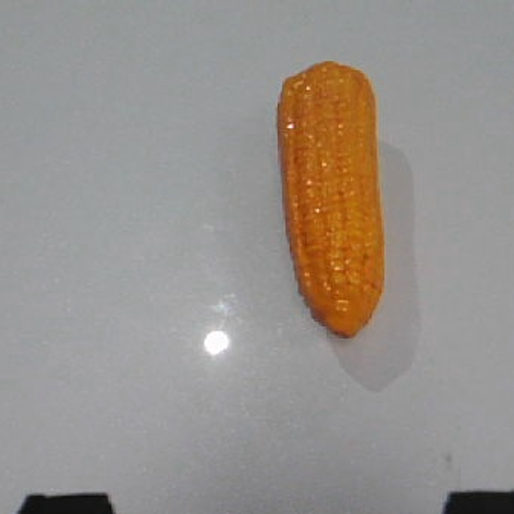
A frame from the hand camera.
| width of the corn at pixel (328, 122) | 4.0 centimetres |
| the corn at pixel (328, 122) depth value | 33.0 centimetres |
